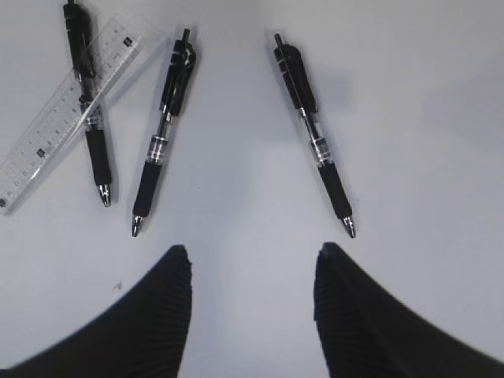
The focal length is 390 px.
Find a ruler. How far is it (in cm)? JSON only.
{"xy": [116, 46], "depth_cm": 25.6}
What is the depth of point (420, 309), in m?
0.277
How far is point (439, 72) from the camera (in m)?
0.261
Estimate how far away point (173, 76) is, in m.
0.261
